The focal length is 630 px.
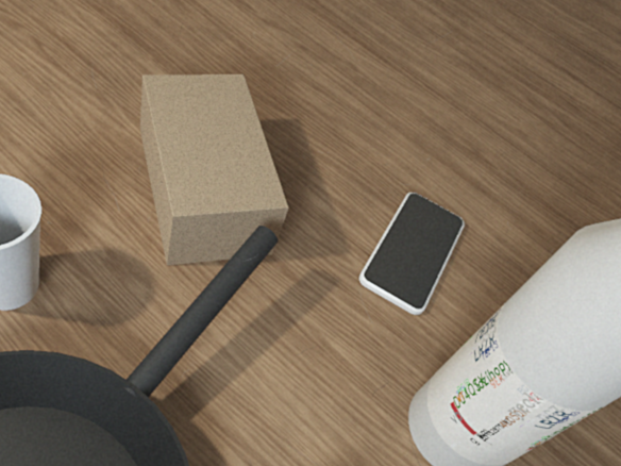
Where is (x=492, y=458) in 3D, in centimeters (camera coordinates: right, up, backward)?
(13.6, -16.8, -47.3)

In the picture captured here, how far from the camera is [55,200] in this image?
22.70 inches

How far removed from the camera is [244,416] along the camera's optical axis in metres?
0.500

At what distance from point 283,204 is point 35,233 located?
0.667 feet

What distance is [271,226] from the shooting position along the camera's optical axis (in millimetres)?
562

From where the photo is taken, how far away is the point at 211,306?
1.590 ft

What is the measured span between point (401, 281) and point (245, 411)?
203mm

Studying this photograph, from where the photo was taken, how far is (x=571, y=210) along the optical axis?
0.749 m

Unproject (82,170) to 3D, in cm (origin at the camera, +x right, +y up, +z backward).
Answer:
(-22.3, 6.1, -60.5)

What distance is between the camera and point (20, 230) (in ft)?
1.624

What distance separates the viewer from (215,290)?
0.490 meters

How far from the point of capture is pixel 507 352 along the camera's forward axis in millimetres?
405

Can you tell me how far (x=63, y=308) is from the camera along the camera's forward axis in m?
0.515

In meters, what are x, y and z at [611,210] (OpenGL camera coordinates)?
(0.355, 0.026, -0.767)
